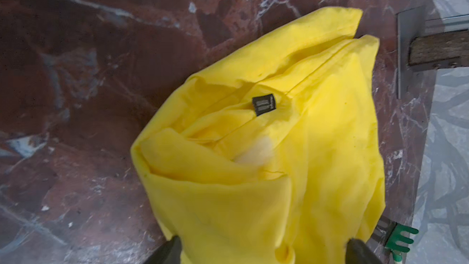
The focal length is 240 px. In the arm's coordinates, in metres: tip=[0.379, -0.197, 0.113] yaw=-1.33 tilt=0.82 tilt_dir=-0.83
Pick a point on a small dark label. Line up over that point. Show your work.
Small dark label: pixel (263, 104)
Spot straight below the gripper: (163, 181)
Gap right in the picture: about 0.079 m
Gap up in the picture: about 0.048 m
Picture right, in the arm's axes = (cos(yaw), sin(yaw)) = (cos(-1.33), sin(-1.33)) = (0.238, -0.971)
Picture up, in the arm's axes = (-sin(yaw), cos(yaw)) = (0.971, 0.238)
Move = gap right * picture right + gap up * picture up = 0.079 * (0.238, -0.971) + 0.048 * (0.971, 0.238) = (0.065, -0.065) m
Target = tip + move = (0.379, -0.197) + (0.065, -0.065) = (0.444, -0.262) m
Length of the move = sqrt(0.065^2 + (-0.065)^2) = 0.092 m
Already lined up (within 0.02 m)? 0.092 >= 0.02, so no
